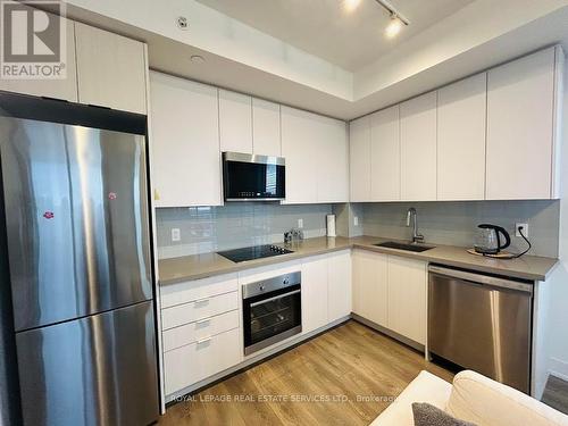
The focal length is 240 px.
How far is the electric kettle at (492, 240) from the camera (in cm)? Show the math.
Edges: (475, 239), (511, 239)
Physical span ≈ 29.5 cm
Span in the image = 511 - 475 = 36 px
Depth = focal length · physical span / span in the image = 240 · 29.5 / 36 = 196.7 cm
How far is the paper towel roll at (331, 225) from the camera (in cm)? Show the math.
Edges: (330, 214), (331, 237)
Physical span ≈ 30.9 cm
Span in the image = √((331 - 330)² + (237 - 214)²) = 23 px
Depth = focal length · physical span / span in the image = 240 · 30.9 / 23 = 322.4 cm
